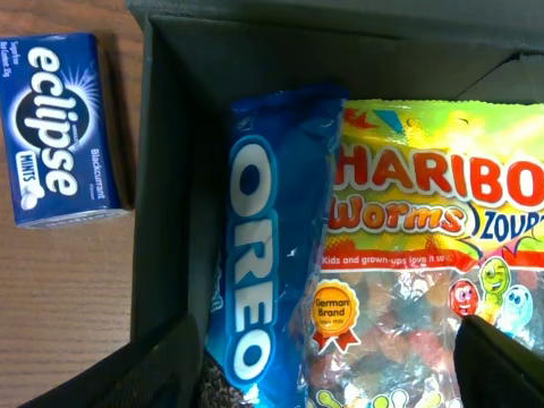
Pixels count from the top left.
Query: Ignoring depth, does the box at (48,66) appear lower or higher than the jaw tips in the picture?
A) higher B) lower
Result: A)
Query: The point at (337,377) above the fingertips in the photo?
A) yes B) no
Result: B)
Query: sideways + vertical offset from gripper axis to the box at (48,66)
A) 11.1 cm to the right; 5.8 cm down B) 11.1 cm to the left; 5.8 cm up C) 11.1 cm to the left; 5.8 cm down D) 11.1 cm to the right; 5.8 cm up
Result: B)
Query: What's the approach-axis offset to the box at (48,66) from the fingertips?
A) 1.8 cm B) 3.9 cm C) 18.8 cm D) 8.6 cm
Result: D)
